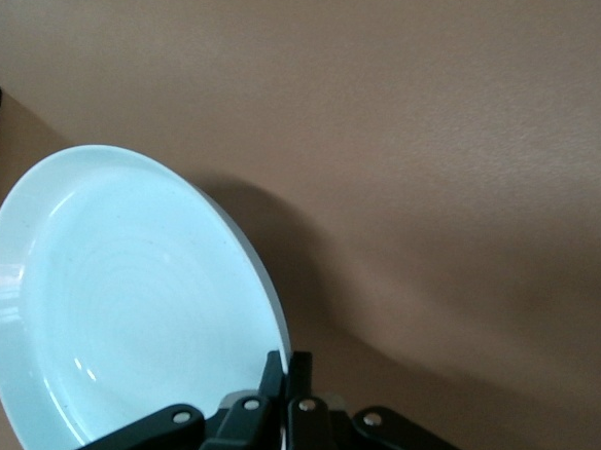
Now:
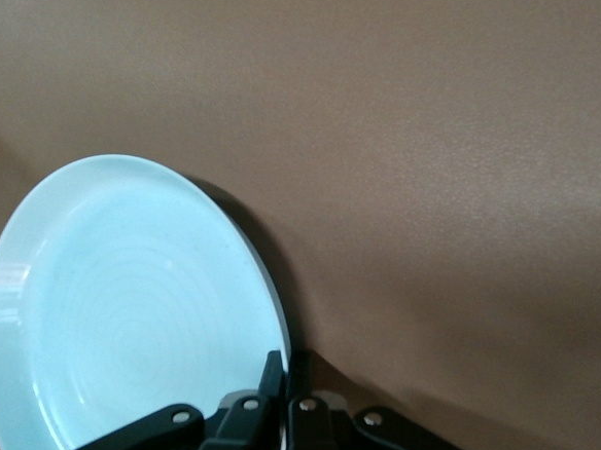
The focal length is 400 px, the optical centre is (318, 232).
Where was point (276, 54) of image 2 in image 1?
[376, 74]
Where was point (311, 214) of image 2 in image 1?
[420, 225]
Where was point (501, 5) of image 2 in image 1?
out of view
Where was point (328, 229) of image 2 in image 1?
[438, 239]
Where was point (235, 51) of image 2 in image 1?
[331, 71]
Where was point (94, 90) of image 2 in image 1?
[180, 107]
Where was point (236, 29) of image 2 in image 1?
[331, 49]
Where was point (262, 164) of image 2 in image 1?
[367, 179]
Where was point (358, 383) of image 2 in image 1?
[473, 375]
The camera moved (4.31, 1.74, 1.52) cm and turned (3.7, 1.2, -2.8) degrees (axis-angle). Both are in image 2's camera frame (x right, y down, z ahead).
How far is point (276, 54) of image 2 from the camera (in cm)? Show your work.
Match in image 1: (376, 74)
Lens distortion: small
With the camera's turn undone = (376, 74) rotated by (-3.7, -1.2, 2.8) degrees = (373, 106)
Disparity in x = 373 − 276 = 97 px
Pixels from centre = 373 − 318 = 55 px
Depth = (focal length × move right − pixels from centre × move ahead) / disparity = (400 × 4.31 − 55 × 1.52) / 97 = (1724 − 83.6) / 97 = 1640.4 / 97 = 16.9 cm
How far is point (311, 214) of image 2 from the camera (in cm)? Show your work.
Match in image 1: (420, 225)
Lens distortion: small
With the camera's turn undone = (420, 225) rotated by (-3.7, -1.2, 2.8) degrees = (411, 256)
Disparity in x = 411 − 311 = 100 px
Pixels from centre = 411 − 318 = 93 px
Depth = (focal length × move right − pixels from centre × move ahead) / disparity = (400 × 4.31 − 93 × 1.52) / 100 = (1724 − 141.36) / 100 = 1582.64 / 100 = 15.8 cm
